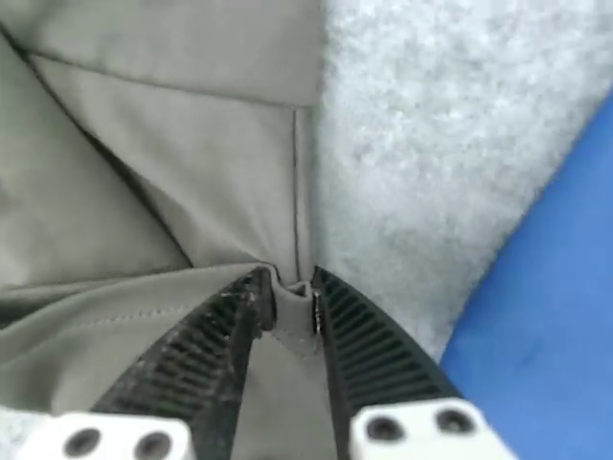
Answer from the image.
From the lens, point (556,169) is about 12 centimeters away.
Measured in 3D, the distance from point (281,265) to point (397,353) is 5 centimeters.
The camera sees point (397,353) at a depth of 10 centimeters.
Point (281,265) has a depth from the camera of 13 centimeters.
